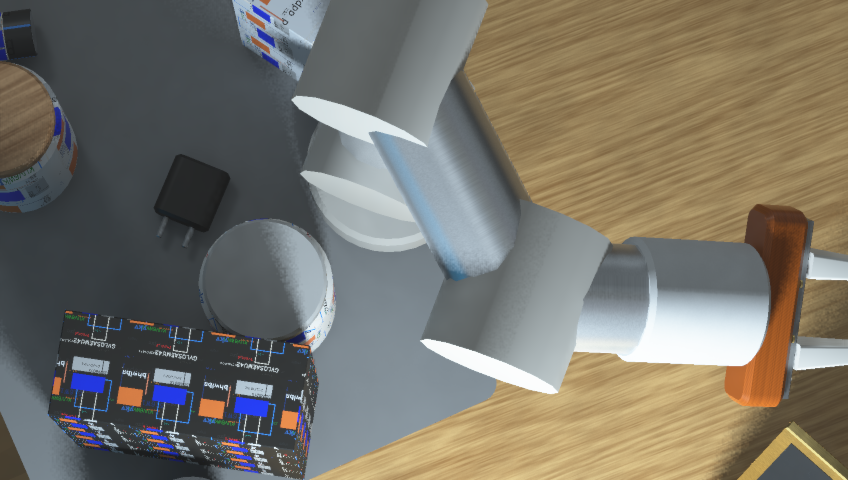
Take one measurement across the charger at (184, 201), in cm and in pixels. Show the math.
Actual span: about 4.0 cm
Opposite edges: (160, 191), (214, 214)
Span in the image = sqrt((214 - 160)^2 + (214 - 191)^2) = 59 px
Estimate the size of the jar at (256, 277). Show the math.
Actual span: about 8.9 cm
Opposite edges: (202, 266), (334, 293)
Span in the image = sqrt((334 - 202)^2 + (293 - 266)^2) = 135 px
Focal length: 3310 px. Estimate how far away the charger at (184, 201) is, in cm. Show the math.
Depth = focal length * actual span / span in the image = 3310 * 4.0 / 59 = 224.4 cm
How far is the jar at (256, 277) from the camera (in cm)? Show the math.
Depth = focal length * actual span / span in the image = 3310 * 8.9 / 135 = 218.2 cm
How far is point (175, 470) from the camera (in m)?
2.244
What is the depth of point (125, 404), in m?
2.050
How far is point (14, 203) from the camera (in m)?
2.231
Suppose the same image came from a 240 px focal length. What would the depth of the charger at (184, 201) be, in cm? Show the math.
Depth = focal length * actual span / span in the image = 240 * 4.0 / 59 = 16.3 cm
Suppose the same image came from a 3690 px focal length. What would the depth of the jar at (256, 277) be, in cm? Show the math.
Depth = focal length * actual span / span in the image = 3690 * 8.9 / 135 = 243.3 cm
